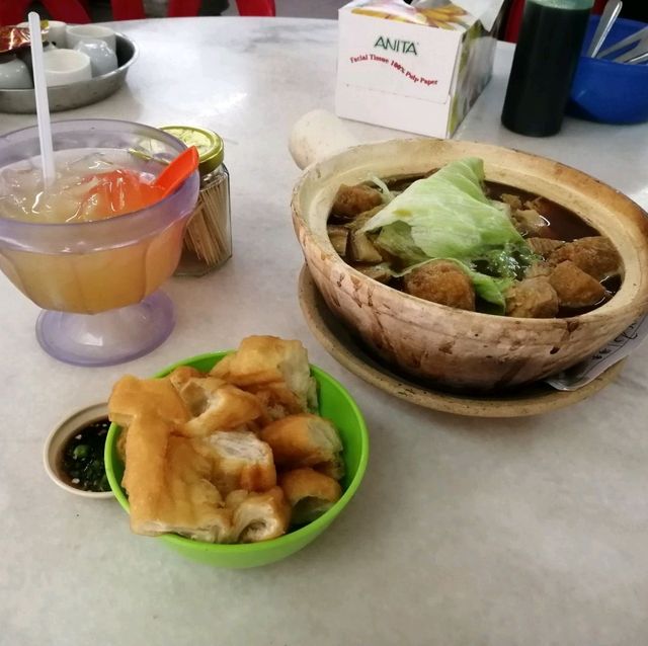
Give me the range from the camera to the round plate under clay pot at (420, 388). 53.3 cm, roughly.
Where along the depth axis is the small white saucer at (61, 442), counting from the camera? It's roughly 51.0 cm from the lens.
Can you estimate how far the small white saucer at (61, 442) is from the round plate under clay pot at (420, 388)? ~19.0 cm
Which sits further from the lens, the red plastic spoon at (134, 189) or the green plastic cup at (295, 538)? The red plastic spoon is farther.
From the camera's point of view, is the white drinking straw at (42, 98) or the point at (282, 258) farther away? I think the point at (282, 258).
